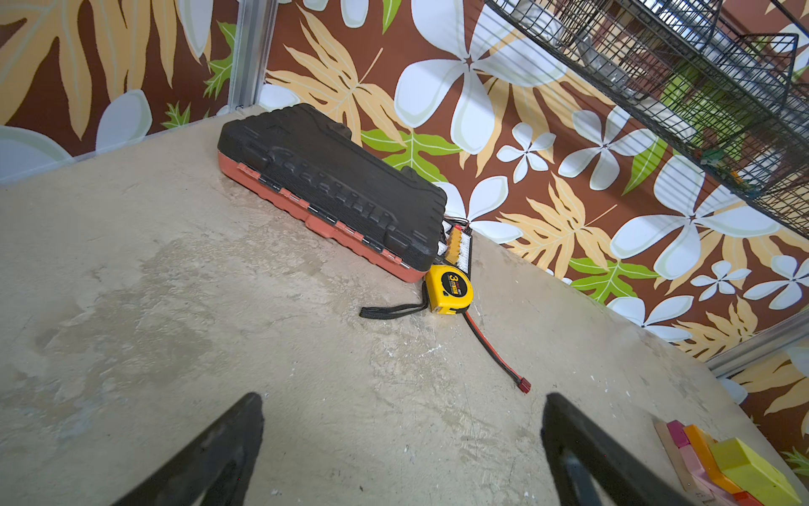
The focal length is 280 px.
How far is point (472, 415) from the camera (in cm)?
26.5
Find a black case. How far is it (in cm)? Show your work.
Position in the image: (299, 148)
Edges: (244, 118), (441, 236)
Apparent span = sqrt((441 - 244)**2 + (236 - 118)**2) = 230 px
Physical span ~ 25.9 cm
Depth = focal length * physical span / apparent span = 280 * 25.9 / 230 = 31.5 cm
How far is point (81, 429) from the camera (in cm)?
14.6
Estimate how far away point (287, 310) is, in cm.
24.8
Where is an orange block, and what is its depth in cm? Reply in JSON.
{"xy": [700, 440], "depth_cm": 34.6}
